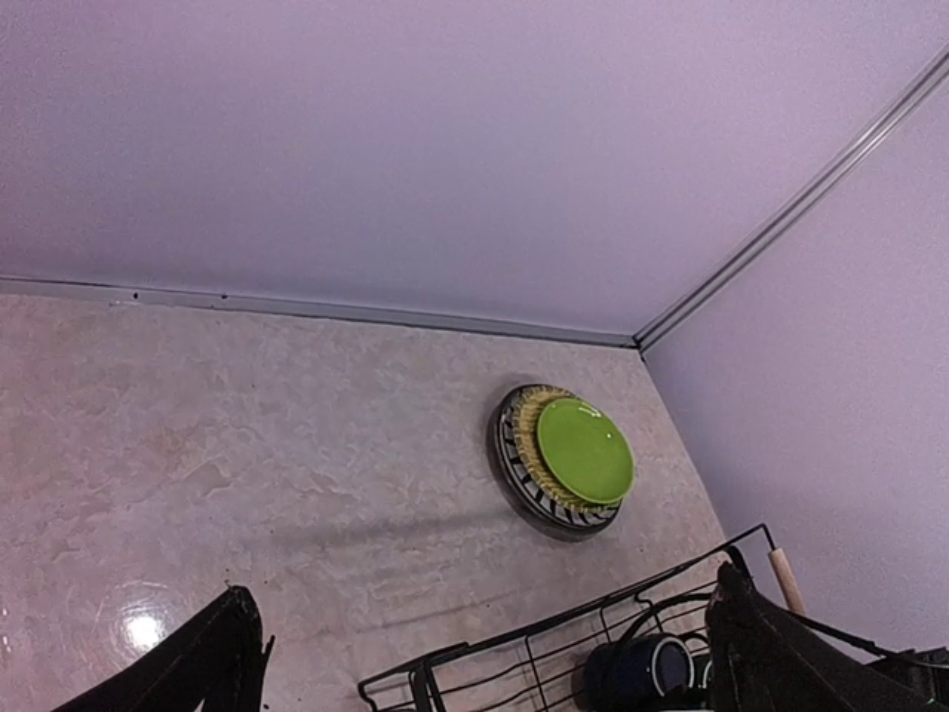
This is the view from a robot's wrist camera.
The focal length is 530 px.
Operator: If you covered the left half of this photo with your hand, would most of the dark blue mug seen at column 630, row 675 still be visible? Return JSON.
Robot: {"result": "yes"}
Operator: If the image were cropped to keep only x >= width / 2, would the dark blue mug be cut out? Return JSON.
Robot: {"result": "no"}
